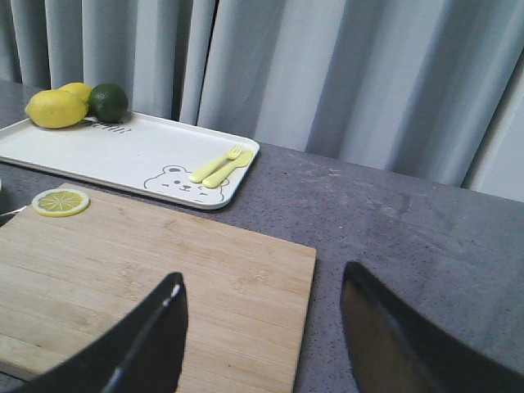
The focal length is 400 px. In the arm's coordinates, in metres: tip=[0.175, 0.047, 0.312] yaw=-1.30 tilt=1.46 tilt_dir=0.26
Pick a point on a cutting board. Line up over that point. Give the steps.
Cutting board: pixel (75, 272)
Going straight down, the gripper lands: below the picture
Offset right in the picture: about -0.155 m
Offset up in the picture: about 0.210 m
Picture right, in the arm's axes = (cos(yaw), sin(yaw)) = (cos(-1.30), sin(-1.30)) = (0.267, -0.964)
Picture up, in the arm's axes = (-sin(yaw), cos(yaw)) = (0.964, 0.267)
Move = offset right * picture right + offset up * picture up = -0.155 * (0.267, -0.964) + 0.210 * (0.964, 0.267) = (0.161, 0.205) m
New position = tip + move = (0.175, 0.047) + (0.161, 0.205) = (0.336, 0.252) m
Length of the move = sqrt(0.161^2 + 0.205^2) = 0.261 m
Lined up before the move (within 0.02 m)? 0.261 >= 0.02, so no
